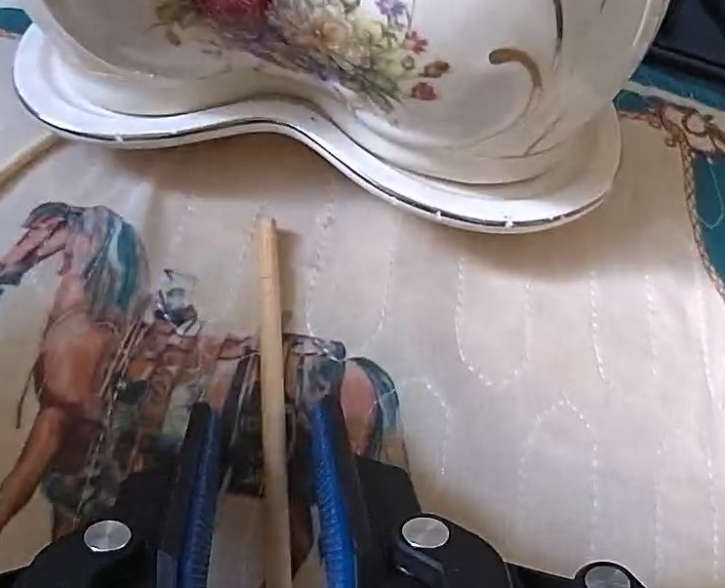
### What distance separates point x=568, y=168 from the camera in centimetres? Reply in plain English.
Somewhere near 14.9 centimeters.

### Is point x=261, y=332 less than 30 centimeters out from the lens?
yes

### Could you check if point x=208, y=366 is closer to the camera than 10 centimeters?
no

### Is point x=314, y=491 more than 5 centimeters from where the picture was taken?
yes

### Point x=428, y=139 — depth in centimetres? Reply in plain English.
Depth: 13.2 centimeters.

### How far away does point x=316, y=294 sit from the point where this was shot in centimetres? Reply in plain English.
Approximately 14.9 centimeters.

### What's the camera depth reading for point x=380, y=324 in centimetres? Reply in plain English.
I'd say 14.7 centimeters.

